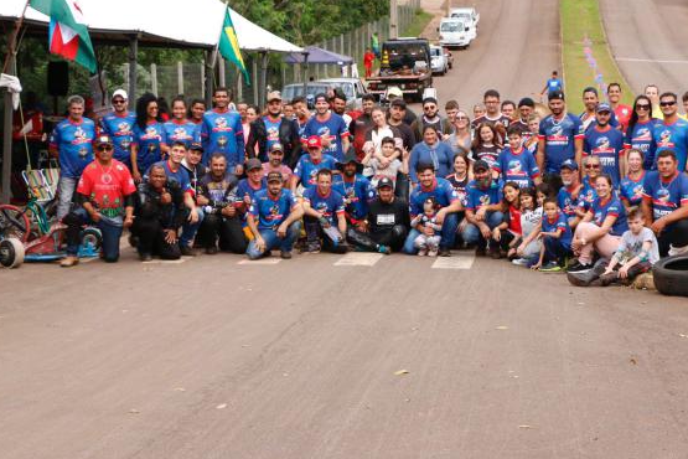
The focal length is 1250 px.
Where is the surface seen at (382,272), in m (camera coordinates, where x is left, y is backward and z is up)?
(-0.48, -15.68, -0.54)

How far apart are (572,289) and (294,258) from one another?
4123mm

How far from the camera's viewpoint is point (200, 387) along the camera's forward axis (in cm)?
953

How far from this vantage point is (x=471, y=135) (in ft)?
62.6

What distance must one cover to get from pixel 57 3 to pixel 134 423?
10369 mm

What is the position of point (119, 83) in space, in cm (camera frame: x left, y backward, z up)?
(599, -3349, 389)

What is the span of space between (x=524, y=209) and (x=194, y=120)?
208 inches

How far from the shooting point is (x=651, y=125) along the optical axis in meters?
16.3

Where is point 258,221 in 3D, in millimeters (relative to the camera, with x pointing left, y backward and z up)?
(1177, -17201, 111)

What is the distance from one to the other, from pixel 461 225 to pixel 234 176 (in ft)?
11.2

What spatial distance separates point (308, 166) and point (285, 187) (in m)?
0.79

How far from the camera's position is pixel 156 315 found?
12.5 meters

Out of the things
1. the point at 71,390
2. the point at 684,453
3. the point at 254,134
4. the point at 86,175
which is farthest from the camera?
the point at 254,134

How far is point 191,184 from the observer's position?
1752 cm

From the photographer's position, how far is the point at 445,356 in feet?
35.1

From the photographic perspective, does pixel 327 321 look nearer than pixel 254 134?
Yes

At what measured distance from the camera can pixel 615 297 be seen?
14195 millimetres

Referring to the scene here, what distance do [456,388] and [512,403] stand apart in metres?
0.57

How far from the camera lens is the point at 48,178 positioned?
1936 centimetres

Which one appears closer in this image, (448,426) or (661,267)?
(448,426)

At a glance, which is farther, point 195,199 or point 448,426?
point 195,199

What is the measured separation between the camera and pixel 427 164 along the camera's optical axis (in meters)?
17.7

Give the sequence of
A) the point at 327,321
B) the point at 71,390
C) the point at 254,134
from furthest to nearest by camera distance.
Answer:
the point at 254,134
the point at 327,321
the point at 71,390
